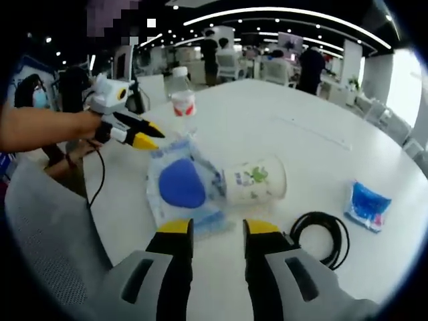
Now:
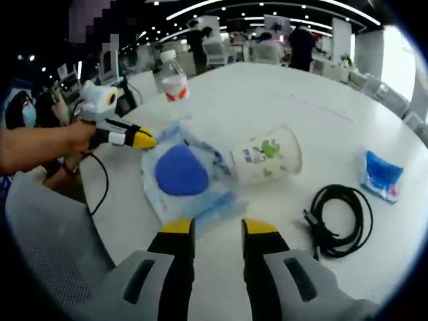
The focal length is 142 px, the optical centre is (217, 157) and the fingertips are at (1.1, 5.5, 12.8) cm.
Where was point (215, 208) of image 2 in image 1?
[205, 224]
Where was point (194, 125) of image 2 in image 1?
[199, 142]
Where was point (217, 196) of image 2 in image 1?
[208, 214]
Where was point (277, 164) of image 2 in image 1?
[263, 189]
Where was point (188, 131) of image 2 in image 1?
[195, 148]
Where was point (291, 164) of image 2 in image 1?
[277, 191]
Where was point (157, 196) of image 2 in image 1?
[157, 203]
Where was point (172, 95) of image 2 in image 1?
[179, 110]
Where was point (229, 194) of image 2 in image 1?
[219, 213]
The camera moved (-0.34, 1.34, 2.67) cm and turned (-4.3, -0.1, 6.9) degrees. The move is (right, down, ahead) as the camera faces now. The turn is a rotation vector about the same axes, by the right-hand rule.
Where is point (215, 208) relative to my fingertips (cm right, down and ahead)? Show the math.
In image 1: (205, 224)
Lens distortion: small
With the camera's turn undone = (205, 224) rotated by (4.3, 0.1, -6.9) degrees = (213, 212)
Parallax in y = 212 - 208 = 4 px, too small to triangulate
Depth by eye ≈ 16.4 cm
Right of the camera ≈ -0.2 cm
Down from the camera ≈ 6.2 cm
Offset = (right, down, depth) - fingertips = (-0.2, 6.2, 16.4) - (1.1, 5.5, 12.8) = (-1.3, 0.7, 3.6) cm
Between the fingers? no
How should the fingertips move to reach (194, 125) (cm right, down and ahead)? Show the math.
In image 1: (199, 142)
Lens distortion: small
With the camera's turn undone = (199, 142) rotated by (4.3, 0.1, -6.9) degrees = (197, 133)
Parallax in y = 133 - 125 = 8 px, too small to triangulate
Depth by eye ≈ 31.9 cm
Right of the camera ≈ -5.3 cm
Down from the camera ≈ -7.5 cm
Offset = (right, down, depth) - fingertips = (-5.3, -7.5, 31.9) - (1.1, 5.5, 12.8) = (-6.4, -13.0, 19.1) cm
Between the fingers? no
